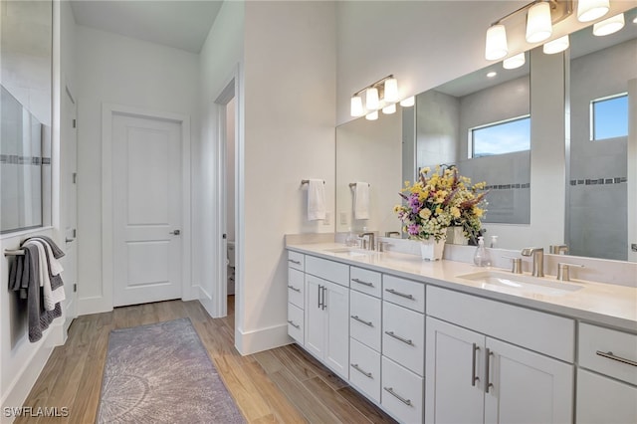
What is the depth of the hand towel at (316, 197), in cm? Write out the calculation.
Opposite edges: (316, 179), (316, 220)
Physical span ≈ 35.5 cm
Span in pixels = 220 − 179 = 41 px
Focal length ≈ 310 px
Distance = focal length × physical span / span in pixels = 310 × 35.5 / 41 = 268.4 cm
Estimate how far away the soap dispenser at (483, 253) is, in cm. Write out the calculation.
Opposite edges: (481, 236), (483, 266)
Physical span ≈ 16.7 cm
Span in pixels = √((483 − 481)² + (266 − 236)²) = 30 px
Distance = focal length × physical span / span in pixels = 310 × 16.7 / 30 = 172.6 cm
